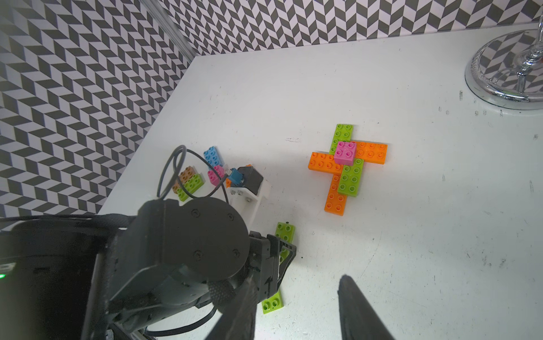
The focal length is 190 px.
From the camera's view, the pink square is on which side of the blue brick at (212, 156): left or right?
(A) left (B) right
B
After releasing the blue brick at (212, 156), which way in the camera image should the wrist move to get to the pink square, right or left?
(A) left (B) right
B
